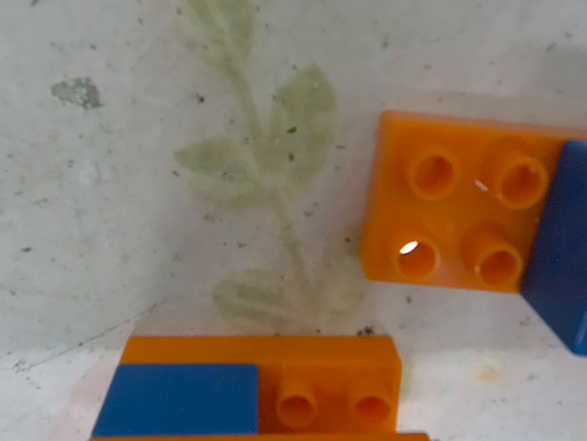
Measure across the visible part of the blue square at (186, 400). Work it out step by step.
Actual size ≈ 3.1 cm
Opposite edges: (104, 400), (257, 400)
Apparent size = 257 − 104 = 153 px
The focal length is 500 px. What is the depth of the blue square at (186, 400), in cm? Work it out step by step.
Depth = focal length × actual size / apparent size = 500 × 3.1 / 153 = 10.1 cm
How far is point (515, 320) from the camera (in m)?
0.12
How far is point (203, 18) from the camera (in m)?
0.10
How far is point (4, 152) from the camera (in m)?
0.11
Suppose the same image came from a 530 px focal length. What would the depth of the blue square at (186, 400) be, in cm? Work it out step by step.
Depth = focal length × actual size / apparent size = 530 × 3.1 / 153 = 10.7 cm
